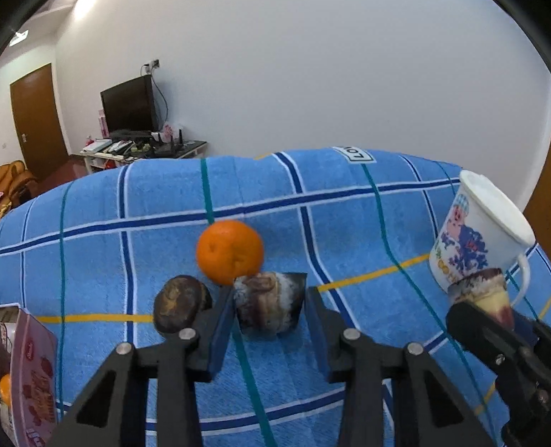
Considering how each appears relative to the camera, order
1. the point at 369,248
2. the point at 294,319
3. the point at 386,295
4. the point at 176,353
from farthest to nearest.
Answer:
the point at 369,248 > the point at 386,295 > the point at 294,319 > the point at 176,353

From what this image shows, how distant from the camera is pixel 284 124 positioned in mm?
1077

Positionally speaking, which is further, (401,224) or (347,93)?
(347,93)

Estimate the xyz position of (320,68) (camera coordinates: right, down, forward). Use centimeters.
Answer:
(21.3, -73.7, 82.5)

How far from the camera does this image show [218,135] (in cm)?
126.9

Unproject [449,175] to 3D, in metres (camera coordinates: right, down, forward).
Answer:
(0.253, -0.076, 0.238)

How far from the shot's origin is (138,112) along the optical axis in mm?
1223

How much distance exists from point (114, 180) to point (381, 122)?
1.052m

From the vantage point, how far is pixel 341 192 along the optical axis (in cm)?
18.7

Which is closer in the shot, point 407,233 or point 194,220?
point 194,220

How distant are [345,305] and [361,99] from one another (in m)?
1.008

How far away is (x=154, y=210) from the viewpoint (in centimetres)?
15.9

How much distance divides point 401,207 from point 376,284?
9.0cm

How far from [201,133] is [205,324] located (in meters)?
1.455

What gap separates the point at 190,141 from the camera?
133.4cm

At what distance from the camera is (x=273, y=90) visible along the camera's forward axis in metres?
0.982

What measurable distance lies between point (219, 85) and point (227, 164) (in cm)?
118.7

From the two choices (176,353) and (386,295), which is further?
(386,295)

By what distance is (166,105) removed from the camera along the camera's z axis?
4.096 feet

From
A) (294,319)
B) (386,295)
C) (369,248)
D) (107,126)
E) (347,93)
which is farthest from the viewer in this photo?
(107,126)

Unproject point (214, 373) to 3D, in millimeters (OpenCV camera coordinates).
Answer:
(-22, 54, 63)

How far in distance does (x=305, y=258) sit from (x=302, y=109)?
1018mm

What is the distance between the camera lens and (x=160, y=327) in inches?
4.42
